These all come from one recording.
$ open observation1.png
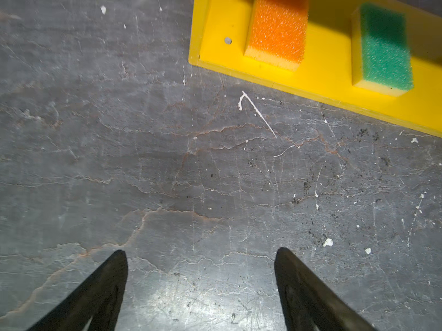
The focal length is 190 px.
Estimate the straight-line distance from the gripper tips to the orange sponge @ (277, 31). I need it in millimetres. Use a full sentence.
The distance separating the orange sponge @ (277, 31) from the fingertips is 252 millimeters.
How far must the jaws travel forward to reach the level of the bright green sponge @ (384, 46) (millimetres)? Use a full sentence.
Projected onto the approach axis, the distance from the fingertips to the bright green sponge @ (384, 46) comes to 214 millimeters.
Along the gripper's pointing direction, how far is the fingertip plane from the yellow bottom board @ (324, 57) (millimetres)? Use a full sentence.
The fingertips would draw even with the yellow bottom board @ (324, 57) after a forward move of 219 millimeters.
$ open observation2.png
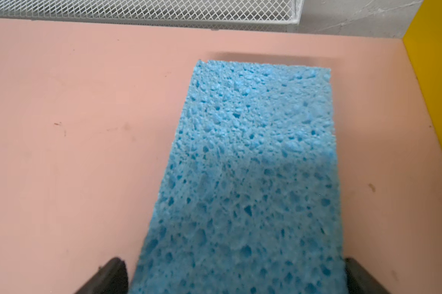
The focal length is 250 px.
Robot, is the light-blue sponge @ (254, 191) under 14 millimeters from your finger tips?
No
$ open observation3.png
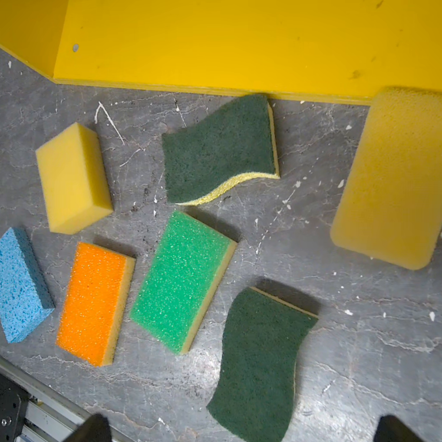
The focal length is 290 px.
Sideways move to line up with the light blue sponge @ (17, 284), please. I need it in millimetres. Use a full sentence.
Lining my fingers up with the light blue sponge @ (17, 284) takes a sideways move of 284 millimeters left.
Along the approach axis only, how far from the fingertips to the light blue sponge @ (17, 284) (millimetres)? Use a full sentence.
The approach depth from the fingertips to the light blue sponge @ (17, 284) is about 259 millimeters.
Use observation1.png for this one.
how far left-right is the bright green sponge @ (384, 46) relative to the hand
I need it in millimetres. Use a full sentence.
The TCP must translate sideways to align with the bright green sponge @ (384, 46), by 243 millimeters right.
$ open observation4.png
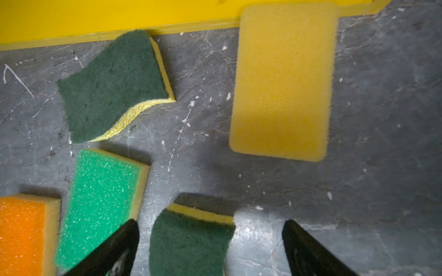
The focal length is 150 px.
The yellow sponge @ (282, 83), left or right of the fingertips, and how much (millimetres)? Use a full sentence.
In the left-right direction, the yellow sponge @ (282, 83) is displaced from the claw by 55 millimeters right.
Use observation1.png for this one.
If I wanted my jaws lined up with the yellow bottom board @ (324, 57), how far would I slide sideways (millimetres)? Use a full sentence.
Laterally, the yellow bottom board @ (324, 57) lies away from the gripper tips by 170 millimeters right.
